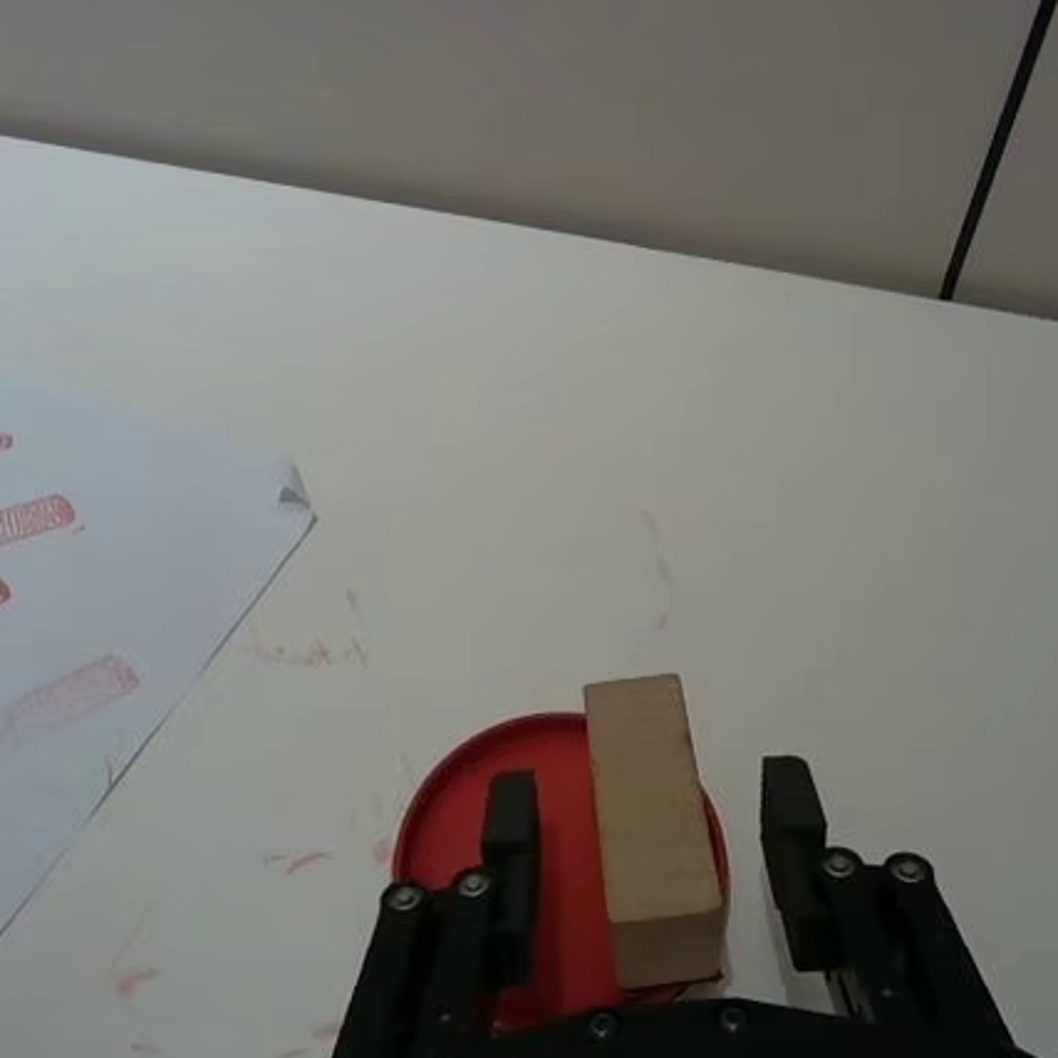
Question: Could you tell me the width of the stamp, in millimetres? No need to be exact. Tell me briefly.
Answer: Just about 19 mm.

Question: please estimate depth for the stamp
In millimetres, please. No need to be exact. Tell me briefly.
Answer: About 161 mm.

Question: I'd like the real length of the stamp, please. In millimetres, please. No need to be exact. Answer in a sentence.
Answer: I'd guess 50 mm.

